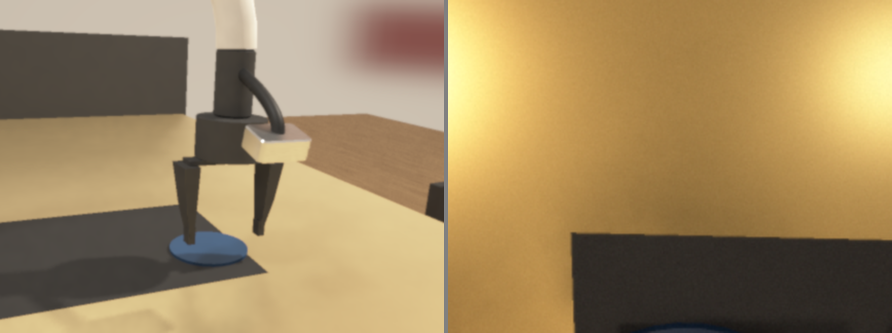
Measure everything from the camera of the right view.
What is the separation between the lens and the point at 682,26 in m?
0.151

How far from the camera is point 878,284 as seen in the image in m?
0.163

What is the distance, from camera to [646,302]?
167 mm

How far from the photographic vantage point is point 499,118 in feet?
0.518

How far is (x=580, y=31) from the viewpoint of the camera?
5.99 inches

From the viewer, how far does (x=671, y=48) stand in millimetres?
152

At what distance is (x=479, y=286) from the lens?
0.168 m
